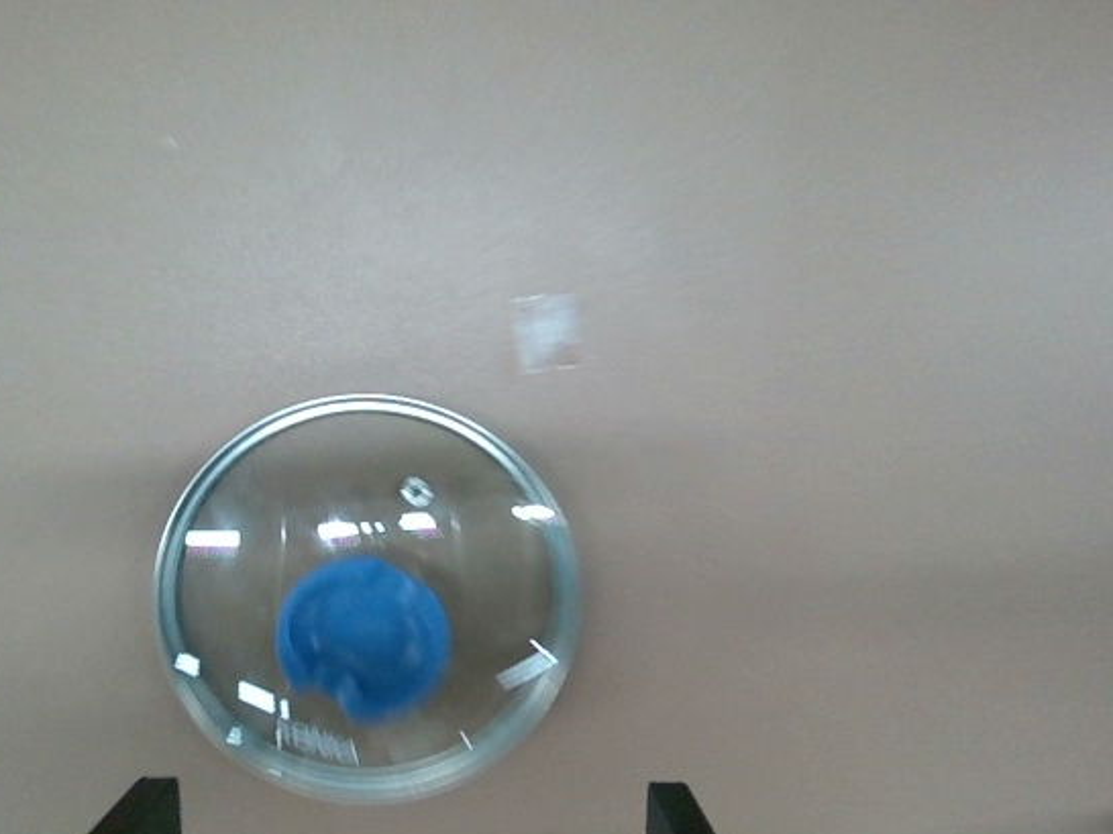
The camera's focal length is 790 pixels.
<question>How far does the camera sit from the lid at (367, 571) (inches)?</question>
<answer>Roughly 10.9in.</answer>
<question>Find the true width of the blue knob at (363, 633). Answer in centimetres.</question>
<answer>Roughly 6.2cm.</answer>
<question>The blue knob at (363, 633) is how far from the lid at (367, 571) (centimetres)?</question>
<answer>Roughly 2.2cm.</answer>
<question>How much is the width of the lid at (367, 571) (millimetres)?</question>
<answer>Roughly 173mm.</answer>
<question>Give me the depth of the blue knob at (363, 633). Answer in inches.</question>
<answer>Roughly 10.9in.</answer>
